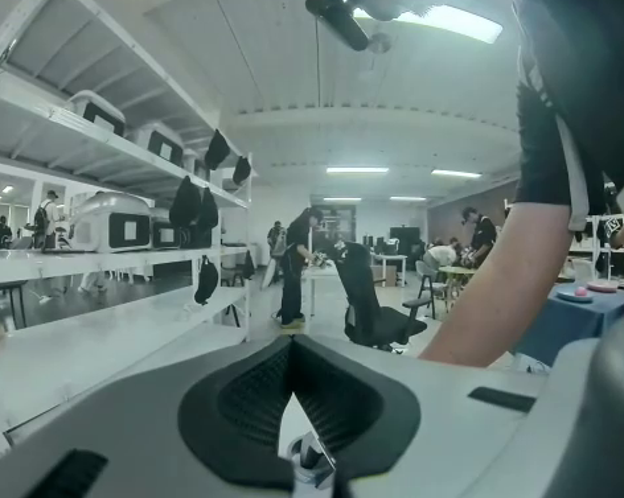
the surface at (298, 144) distance from the surface at (120, 234): 343 centimeters
the surface at (456, 197) camera distance: 497 centimeters
relative depth the surface at (290, 142) wrt the surface at (450, 102): 123 centimeters
the surface at (298, 144) distance to camera: 342 centimeters
